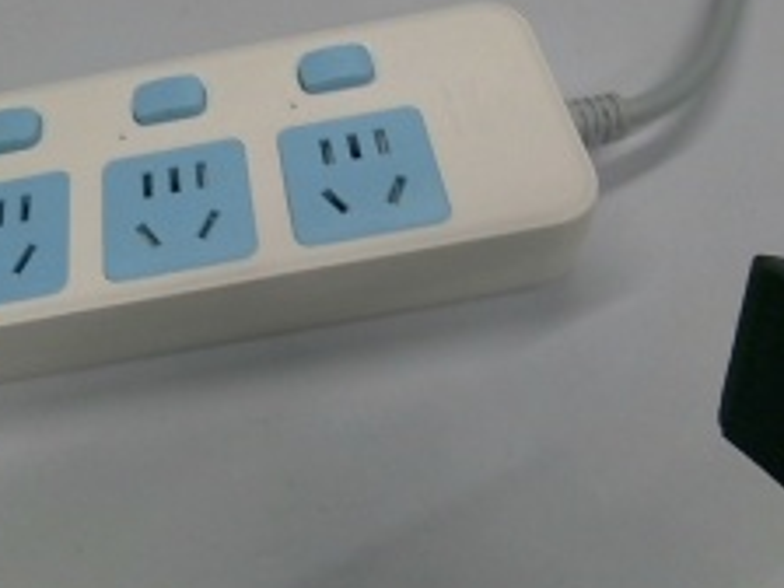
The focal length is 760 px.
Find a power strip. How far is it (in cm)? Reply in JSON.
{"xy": [337, 176], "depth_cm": 17.1}
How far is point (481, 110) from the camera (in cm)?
17.6
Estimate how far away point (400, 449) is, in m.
0.169
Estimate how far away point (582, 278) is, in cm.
18.4
